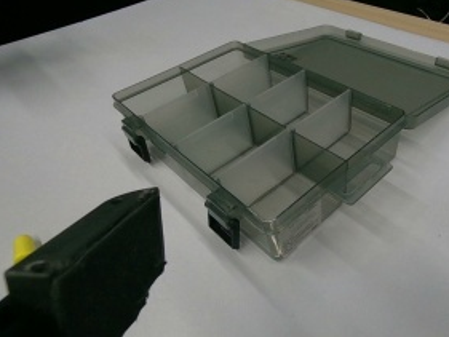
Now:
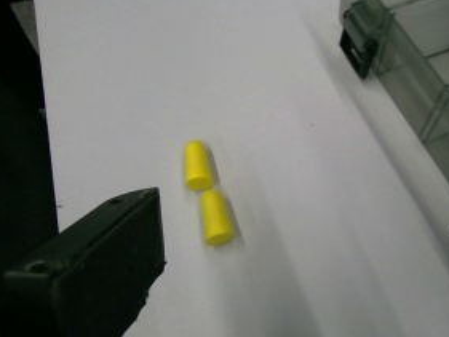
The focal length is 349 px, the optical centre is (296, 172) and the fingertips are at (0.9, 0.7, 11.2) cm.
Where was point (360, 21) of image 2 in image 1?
[129, 128]
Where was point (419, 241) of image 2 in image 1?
[190, 242]
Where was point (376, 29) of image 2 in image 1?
[137, 129]
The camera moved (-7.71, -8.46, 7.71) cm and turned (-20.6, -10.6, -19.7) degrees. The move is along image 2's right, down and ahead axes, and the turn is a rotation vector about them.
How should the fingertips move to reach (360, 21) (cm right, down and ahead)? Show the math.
Same point in image 1: (129, 128)
Lens distortion: small
Corrected for the turn = (129, 128) rotated by (20.6, 10.6, 19.7) degrees = (233, -52)
Shift in x = 233 − 360 = -127 px
Pixels from centre = 233 − 296 = -63 px
Depth = (focal length × move right − pixels from centre × move ahead) ÷ shift = (349 × (-7.71) − (-63) × 7.71) ÷ (-127) = (-2690.79 − (-485.73)) ÷ (-127) = -2205.06 ÷ (-127) = 17.4 cm
Right of the camera = (x − centre x) × depth ÷ focal length = (360 − 296) × 17.4 ÷ 349 = 3.2 cm
Down from the camera = (y − centre y) × depth ÷ focal length = (21 − 172) × 17.4 ÷ 349 = -7.5 cm
From the fingertips = (right, down, depth) − fingertips = (3.2, -7.5, 17.4) − (0.9, 0.7, 11.2) = (2.3, -8.2, 6.2) cm
Between the fingers? no
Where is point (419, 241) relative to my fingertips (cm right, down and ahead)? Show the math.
Same point in image 1: (190, 242)
Lens distortion: small
Corrected for the turn = (190, 242) rotated by (20.6, 10.6, 19.7) degrees = (261, 89)
Shift in x = 261 − 419 = -158 px
Pixels from centre = 261 − 296 = -35 px
Depth = (focal length × move right − pixels from centre × move ahead) ÷ shift = (349 × (-7.71) − (-35) × 7.71) ÷ (-158) = (-2690.79 − (-269.85)) ÷ (-158) = -2420.94 ÷ (-158) = 15.3 cm
Right of the camera = (x − centre x) × depth ÷ focal length = (419 − 296) × 15.3 ÷ 349 = 5.4 cm
Down from the camera = (y − centre y) × depth ÷ focal length = (241 − 172) × 15.3 ÷ 349 = 3.0 cm
From the fingertips = (right, down, depth) − fingertips = (5.4, 3.0, 15.3) − (0.9, 0.7, 11.2) = (4.5, 2.3, 4.1) cm
Between the fingers? no
